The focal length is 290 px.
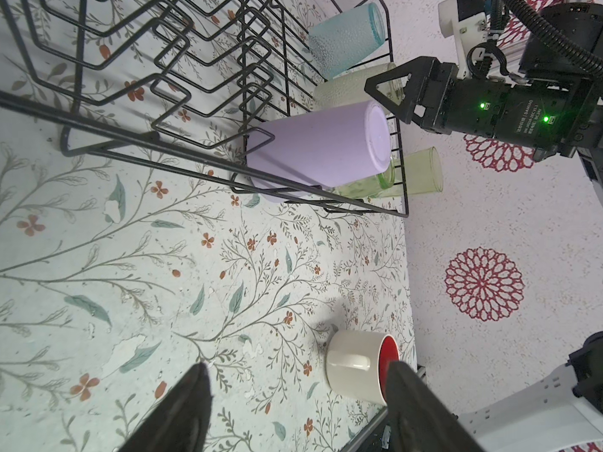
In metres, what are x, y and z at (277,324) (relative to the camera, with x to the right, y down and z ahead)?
(-0.029, 0.110, 0.347)

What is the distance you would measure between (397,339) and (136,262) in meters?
0.585

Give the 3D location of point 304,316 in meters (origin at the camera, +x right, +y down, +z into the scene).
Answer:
(0.003, 0.113, 0.390)

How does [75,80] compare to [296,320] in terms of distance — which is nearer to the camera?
[75,80]

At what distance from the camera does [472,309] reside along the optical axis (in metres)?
0.740

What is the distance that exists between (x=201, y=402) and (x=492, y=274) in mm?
813

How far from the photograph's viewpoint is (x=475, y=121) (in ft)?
1.036

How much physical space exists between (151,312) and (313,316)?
0.228m

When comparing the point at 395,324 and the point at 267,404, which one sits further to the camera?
the point at 395,324

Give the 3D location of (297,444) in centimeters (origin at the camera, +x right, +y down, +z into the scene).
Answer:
(-0.5, 24.4, 35.2)

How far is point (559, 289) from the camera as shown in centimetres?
64.3

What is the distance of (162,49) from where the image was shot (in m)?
0.263

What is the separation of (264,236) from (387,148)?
0.168 m

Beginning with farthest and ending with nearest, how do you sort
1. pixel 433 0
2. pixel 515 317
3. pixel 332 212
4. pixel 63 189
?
pixel 515 317 > pixel 433 0 > pixel 332 212 > pixel 63 189

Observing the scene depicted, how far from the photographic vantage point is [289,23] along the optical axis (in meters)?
0.443

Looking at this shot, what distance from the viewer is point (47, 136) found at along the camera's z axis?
0.189m

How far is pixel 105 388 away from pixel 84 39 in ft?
0.785

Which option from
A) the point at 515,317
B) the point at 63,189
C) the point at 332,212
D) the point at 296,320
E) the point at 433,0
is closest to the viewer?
the point at 63,189

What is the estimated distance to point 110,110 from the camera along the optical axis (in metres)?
0.222

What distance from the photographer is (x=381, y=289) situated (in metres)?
0.613

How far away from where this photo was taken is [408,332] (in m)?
0.726

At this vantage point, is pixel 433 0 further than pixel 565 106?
Yes

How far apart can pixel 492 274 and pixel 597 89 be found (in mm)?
558
